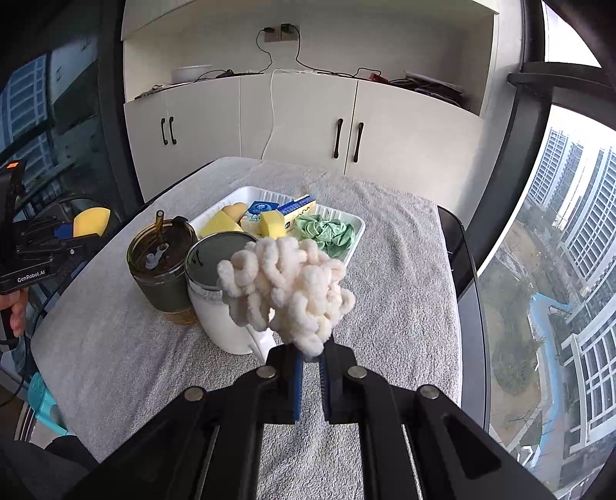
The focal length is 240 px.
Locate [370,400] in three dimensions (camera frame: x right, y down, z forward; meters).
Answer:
(0.019, 0.042, 0.064)

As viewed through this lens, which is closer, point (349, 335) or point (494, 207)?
point (349, 335)

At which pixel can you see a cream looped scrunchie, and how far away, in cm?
(284, 280), 9.1 cm

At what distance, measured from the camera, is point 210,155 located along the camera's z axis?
80.3 cm

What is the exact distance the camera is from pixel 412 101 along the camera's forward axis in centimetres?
48.4

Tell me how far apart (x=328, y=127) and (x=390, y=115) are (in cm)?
19.1

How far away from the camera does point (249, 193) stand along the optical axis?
1.563 ft

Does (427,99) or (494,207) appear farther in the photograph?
(494,207)

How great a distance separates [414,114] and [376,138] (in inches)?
5.49

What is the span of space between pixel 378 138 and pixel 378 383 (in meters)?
0.69

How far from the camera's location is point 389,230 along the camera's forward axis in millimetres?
447

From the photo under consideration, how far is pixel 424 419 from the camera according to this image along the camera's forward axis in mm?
55

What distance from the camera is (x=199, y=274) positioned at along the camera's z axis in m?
0.18

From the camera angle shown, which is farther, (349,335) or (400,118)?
(400,118)

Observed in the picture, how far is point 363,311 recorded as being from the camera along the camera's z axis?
0.31 m

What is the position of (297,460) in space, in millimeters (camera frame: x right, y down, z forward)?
(-11, 189, 173)

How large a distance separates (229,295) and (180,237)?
0.602ft

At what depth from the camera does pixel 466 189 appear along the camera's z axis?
591 mm
